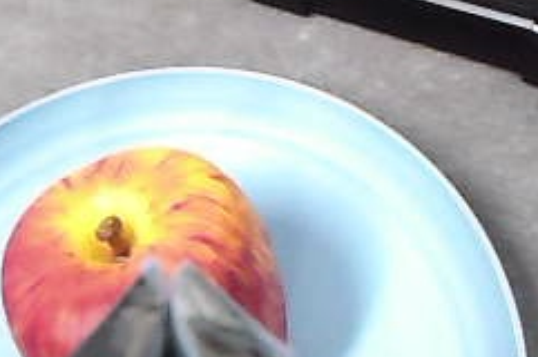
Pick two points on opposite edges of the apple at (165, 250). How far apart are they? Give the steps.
Real size ≈ 6.6 cm
Edge pixels: (3, 279), (267, 233)
Size in pixels = √((267 − 3)² + (279 − 233)²) = 268 px
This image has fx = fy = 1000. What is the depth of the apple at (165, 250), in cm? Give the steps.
Distance from the camera = focal length × real size / size in pixels = 1000 × 6.6 / 268 = 24.6 cm
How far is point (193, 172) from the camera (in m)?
0.253
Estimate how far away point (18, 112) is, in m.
0.329
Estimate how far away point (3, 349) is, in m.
0.303
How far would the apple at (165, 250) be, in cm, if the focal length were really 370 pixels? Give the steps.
Distance from the camera = focal length × real size / size in pixels = 370 × 6.6 / 268 = 9.1 cm
